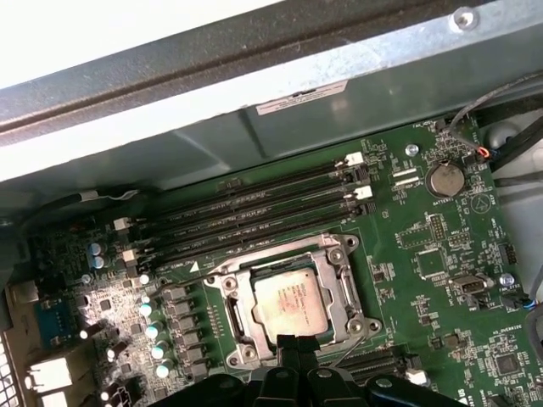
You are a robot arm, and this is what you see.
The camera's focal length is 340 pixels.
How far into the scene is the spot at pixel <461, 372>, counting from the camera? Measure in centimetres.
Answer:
21.1 cm, roughly.
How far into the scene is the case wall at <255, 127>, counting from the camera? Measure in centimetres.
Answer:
13.0 cm, roughly.
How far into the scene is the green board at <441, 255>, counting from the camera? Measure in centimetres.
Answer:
21.1 cm, roughly.
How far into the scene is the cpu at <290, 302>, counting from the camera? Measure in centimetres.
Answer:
20.9 cm, roughly.
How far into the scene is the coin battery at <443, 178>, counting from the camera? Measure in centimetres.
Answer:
20.5 cm, roughly.
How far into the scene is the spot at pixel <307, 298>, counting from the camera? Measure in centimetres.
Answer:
20.8 cm, roughly.
